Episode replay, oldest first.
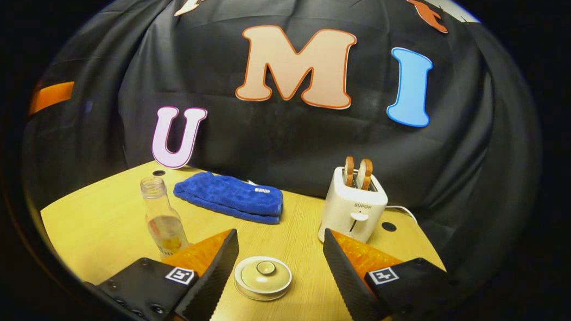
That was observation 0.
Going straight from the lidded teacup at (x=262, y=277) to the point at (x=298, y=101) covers 542 millimeters.
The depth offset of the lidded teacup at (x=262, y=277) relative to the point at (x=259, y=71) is -281 millimeters.
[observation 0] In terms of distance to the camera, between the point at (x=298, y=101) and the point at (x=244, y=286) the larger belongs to the point at (x=298, y=101).
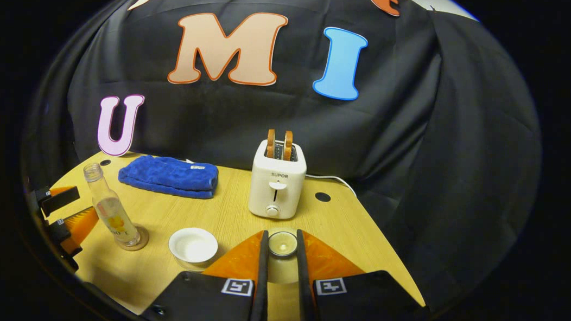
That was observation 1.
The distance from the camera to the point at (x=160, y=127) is 538 millimeters.
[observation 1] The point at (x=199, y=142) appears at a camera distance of 611 millimeters.
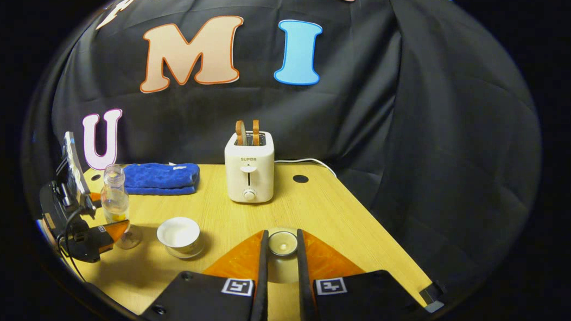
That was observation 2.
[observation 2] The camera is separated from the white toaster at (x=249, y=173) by 411 millimeters.
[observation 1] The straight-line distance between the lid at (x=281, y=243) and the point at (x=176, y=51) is 676 millimeters.
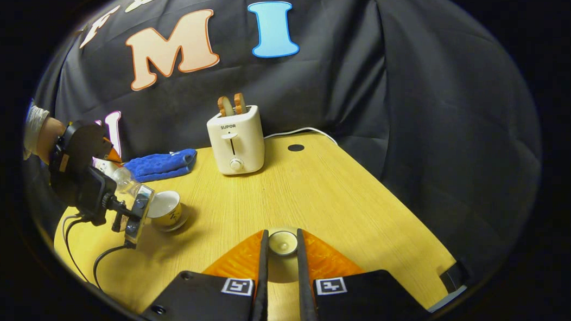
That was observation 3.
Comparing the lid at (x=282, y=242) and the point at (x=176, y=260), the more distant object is the point at (x=176, y=260).
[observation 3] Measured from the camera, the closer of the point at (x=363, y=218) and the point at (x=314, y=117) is the point at (x=363, y=218).
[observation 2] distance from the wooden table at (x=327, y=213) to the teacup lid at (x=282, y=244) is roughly 329 millimeters
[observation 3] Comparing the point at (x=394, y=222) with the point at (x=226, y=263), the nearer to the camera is the point at (x=226, y=263).
